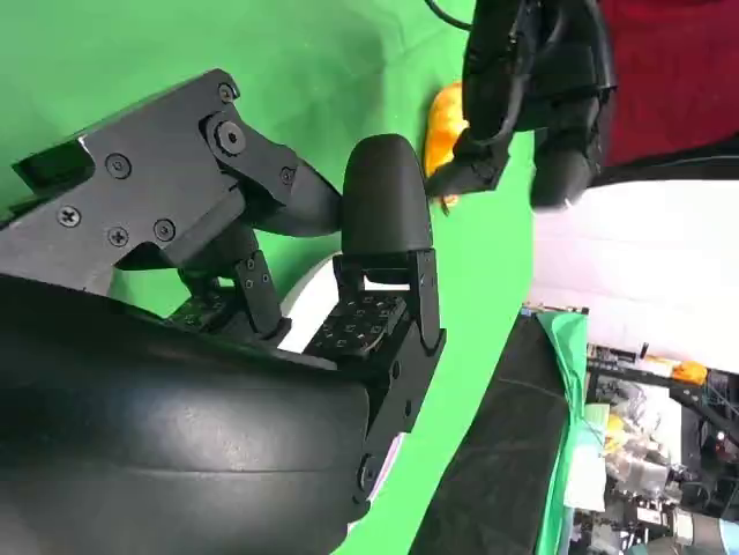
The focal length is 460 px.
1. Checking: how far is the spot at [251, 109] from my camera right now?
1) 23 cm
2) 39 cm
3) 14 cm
1) 23 cm
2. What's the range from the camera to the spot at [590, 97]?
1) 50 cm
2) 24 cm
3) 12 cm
2) 24 cm
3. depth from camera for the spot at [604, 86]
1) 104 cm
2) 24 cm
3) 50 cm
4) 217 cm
2) 24 cm
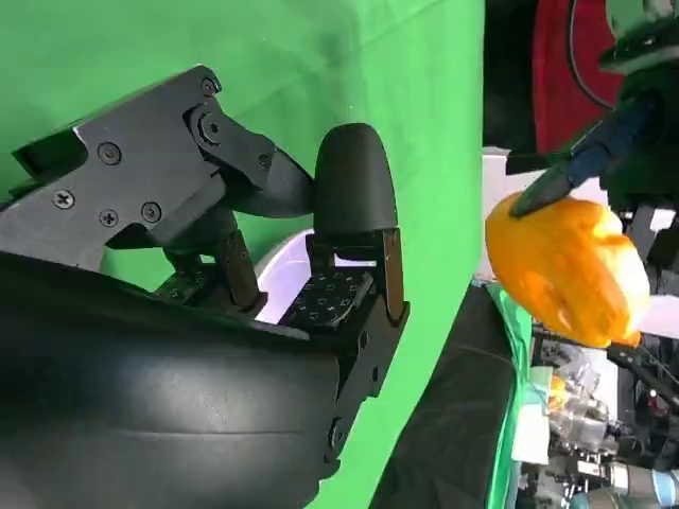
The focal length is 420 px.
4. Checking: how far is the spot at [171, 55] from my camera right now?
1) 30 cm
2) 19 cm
2) 19 cm
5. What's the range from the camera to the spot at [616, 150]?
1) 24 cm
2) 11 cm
1) 24 cm
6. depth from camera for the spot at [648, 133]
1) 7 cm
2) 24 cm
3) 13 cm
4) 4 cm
2) 24 cm
